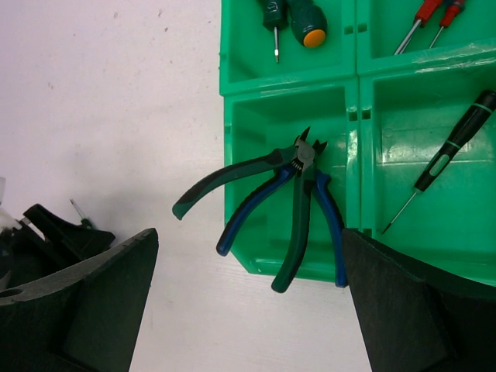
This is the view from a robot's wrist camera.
the green tray seen at <288, 84> forward distance from tips along the gripper's axis: 14.7 centimetres
the black-and-green screwdriver seen at <449, 151> offset from fingertips along pointing direction: 11.2 centimetres
sideways move to the black-and-green screwdriver seen at <449, 151>: Right: 17.2 centimetres
the orange cap seen at <315, 38> side relative to gripper (left/right): Right
the orange cap seen at <315, 38> ahead of fingertips along the approach axis: 22.0 centimetres
sideways offset of the green tray seen at <288, 84> from fingertips: Right: 3.3 centimetres
